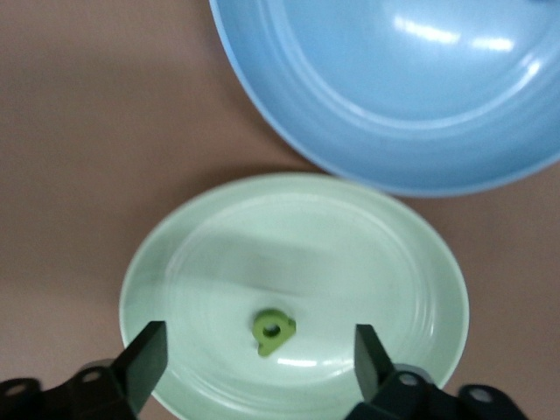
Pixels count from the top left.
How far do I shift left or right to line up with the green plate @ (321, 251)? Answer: Right by 0.032 metres.
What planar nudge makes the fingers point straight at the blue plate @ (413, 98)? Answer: Right by 0.073 metres / up by 0.117 metres.
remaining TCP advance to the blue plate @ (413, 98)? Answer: 0.008 metres.
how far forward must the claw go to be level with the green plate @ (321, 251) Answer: 0.033 metres.
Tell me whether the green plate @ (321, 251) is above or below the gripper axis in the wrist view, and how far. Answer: Up by 0.038 metres.
